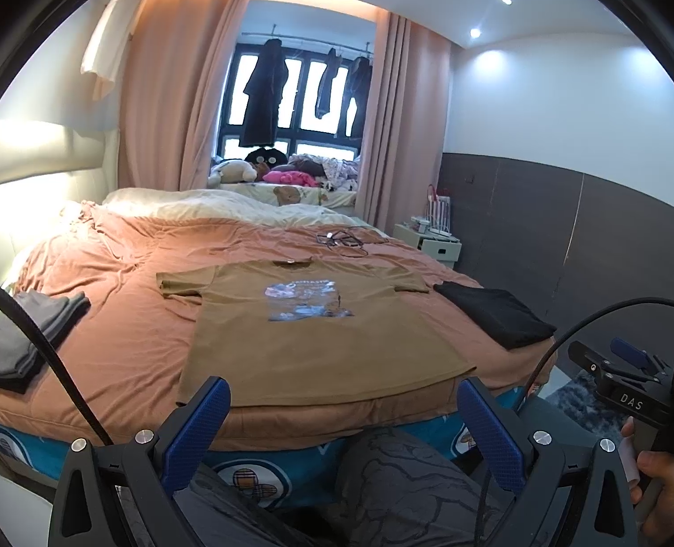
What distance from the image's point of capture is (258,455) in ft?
1.18

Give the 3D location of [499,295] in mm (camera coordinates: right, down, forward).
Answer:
(508, 59, 740)

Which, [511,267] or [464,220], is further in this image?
[464,220]

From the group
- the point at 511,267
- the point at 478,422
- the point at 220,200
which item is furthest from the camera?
the point at 511,267

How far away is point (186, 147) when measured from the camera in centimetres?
144.0

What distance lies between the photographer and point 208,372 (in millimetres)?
361

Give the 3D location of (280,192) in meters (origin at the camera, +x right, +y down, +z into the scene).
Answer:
(-0.408, -0.597, 1.901)

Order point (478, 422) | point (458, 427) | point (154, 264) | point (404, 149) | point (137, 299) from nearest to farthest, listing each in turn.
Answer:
1. point (478, 422)
2. point (458, 427)
3. point (137, 299)
4. point (154, 264)
5. point (404, 149)

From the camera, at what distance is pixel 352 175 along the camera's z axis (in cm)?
217.1

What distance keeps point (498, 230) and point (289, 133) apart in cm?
215.7

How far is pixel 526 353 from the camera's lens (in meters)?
0.48

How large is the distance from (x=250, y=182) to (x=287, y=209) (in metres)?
0.49

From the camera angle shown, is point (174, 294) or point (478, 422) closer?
point (478, 422)

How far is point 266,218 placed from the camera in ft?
4.38

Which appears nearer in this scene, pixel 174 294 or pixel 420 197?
pixel 174 294

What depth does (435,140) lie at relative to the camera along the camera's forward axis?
6.525 feet

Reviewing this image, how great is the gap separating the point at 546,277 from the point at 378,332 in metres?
1.46

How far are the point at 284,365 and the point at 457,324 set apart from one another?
39.7 centimetres

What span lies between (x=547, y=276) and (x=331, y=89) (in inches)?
88.68

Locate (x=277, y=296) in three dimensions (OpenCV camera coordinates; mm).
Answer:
(-142, 54, 641)

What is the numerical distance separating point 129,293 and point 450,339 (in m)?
0.79

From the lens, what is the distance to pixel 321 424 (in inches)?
13.21

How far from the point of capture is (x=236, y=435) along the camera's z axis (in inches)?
12.33
